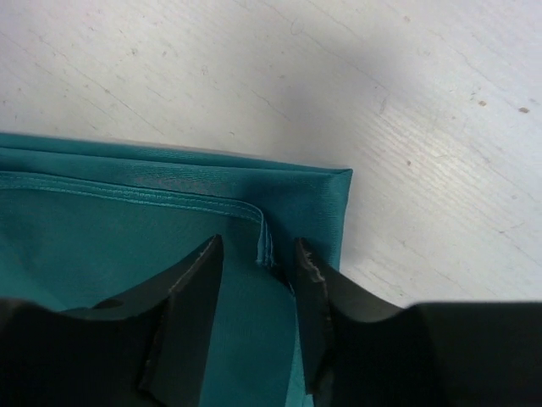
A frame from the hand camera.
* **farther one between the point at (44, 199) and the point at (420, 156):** The point at (44, 199)
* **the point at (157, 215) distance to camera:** 16.8 centimetres
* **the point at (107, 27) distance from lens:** 14.7 centimetres
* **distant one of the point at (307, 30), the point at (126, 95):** The point at (126, 95)
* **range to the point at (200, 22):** 13.8 centimetres
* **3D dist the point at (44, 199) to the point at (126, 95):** 7.6 centimetres
